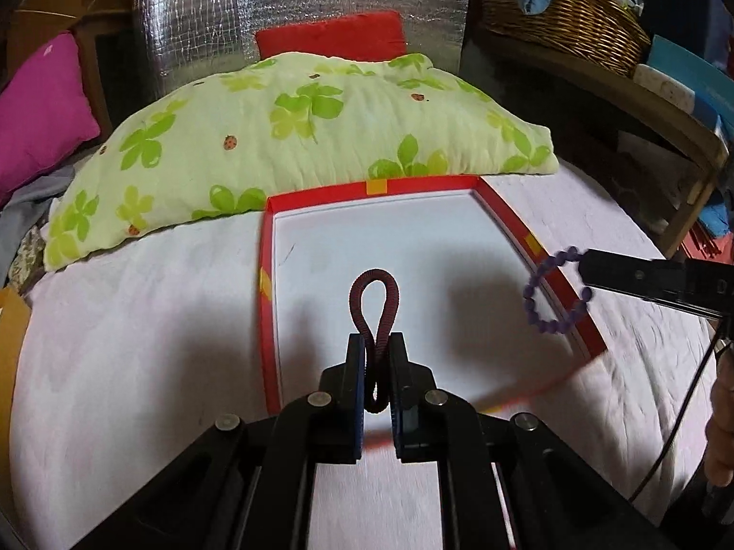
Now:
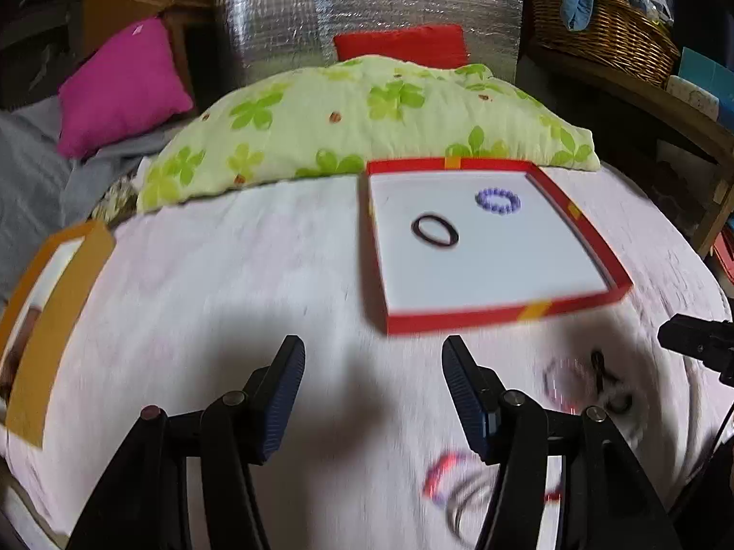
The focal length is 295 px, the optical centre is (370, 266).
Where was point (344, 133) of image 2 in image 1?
[241, 162]
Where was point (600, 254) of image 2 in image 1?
[566, 303]
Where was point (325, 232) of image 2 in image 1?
[217, 304]
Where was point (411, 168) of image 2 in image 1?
[324, 198]
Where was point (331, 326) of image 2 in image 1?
hidden
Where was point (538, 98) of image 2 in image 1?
[485, 91]
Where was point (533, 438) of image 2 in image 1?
on the gripper
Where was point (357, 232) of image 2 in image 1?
[253, 302]
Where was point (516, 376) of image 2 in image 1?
hidden
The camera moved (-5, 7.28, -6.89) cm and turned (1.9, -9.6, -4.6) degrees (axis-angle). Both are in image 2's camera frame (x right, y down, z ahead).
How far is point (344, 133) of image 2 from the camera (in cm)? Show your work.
Match in image 1: (241, 162)
Lens distortion: too large to triangulate
Estimated depth ≈ 40.1 cm
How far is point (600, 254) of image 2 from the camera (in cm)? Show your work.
Match in image 1: (566, 303)
Lens distortion: too large to triangulate
Estimated depth ≈ 26.8 cm
